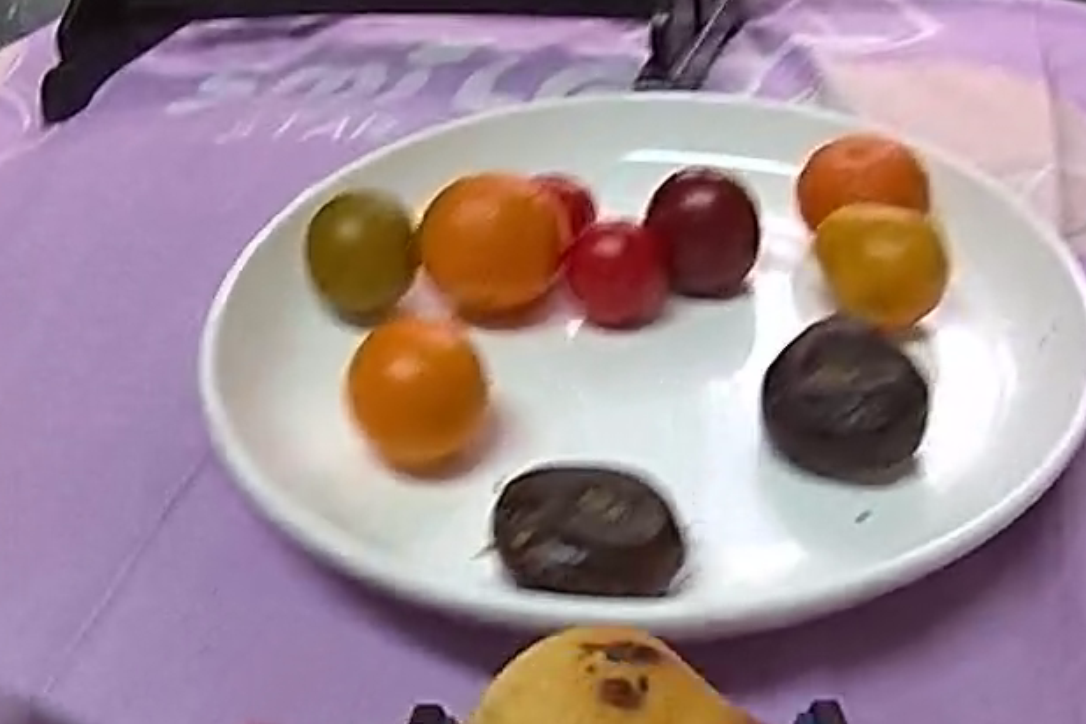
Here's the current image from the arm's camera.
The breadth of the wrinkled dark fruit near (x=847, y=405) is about 4 cm.
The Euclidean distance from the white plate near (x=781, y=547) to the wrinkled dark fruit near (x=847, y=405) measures 4 cm.
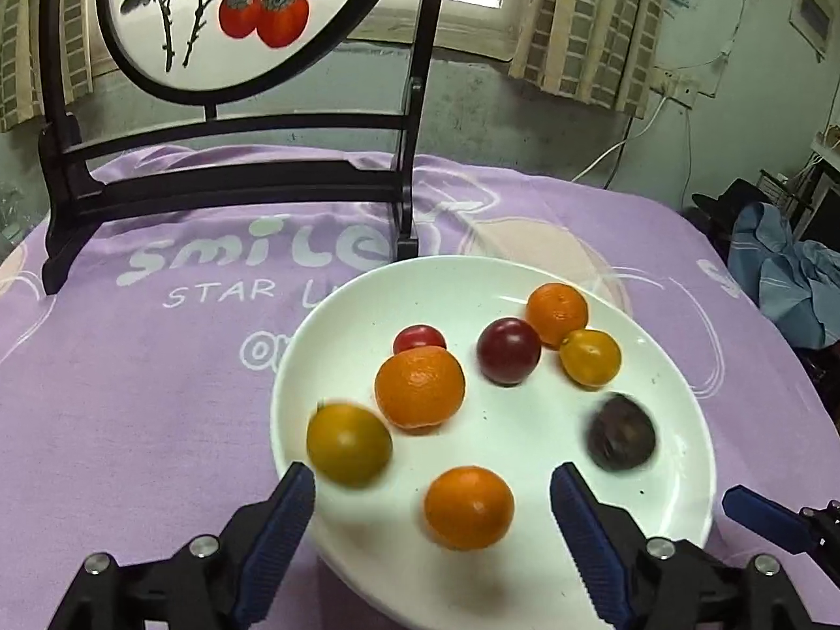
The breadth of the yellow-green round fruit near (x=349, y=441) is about 4 cm.
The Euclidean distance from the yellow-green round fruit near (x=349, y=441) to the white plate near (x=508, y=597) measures 10 cm.
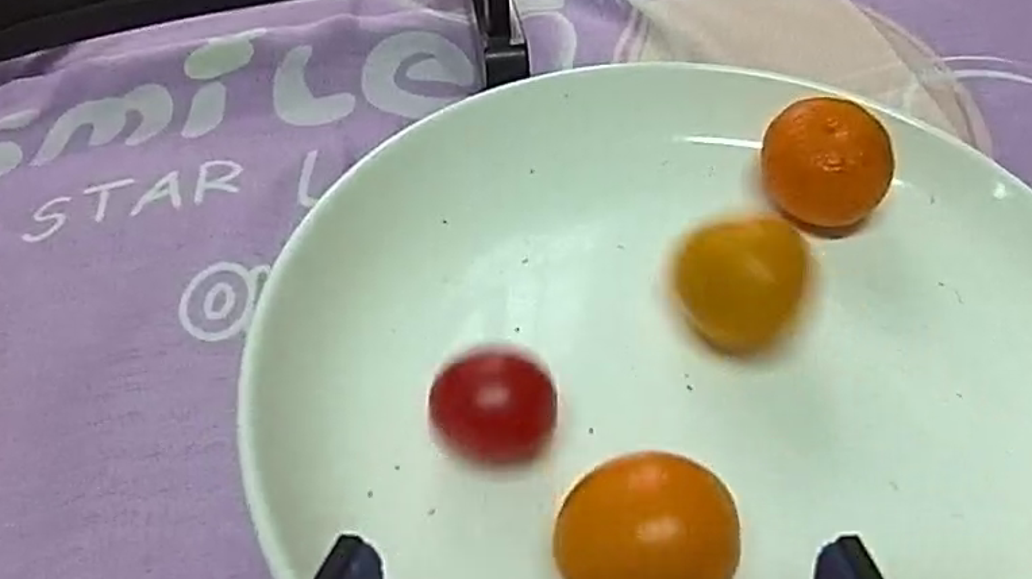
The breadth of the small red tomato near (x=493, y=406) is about 3 cm.
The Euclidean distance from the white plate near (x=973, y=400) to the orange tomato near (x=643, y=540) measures 13 cm.
